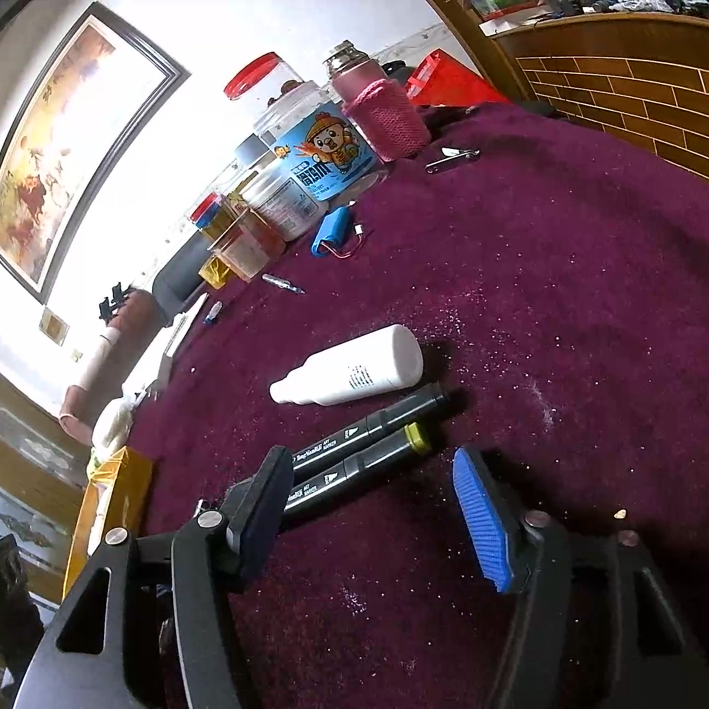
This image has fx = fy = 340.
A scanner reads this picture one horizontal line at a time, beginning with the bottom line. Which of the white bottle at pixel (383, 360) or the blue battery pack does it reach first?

the white bottle

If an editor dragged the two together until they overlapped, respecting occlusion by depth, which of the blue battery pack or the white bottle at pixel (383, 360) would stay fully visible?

the white bottle

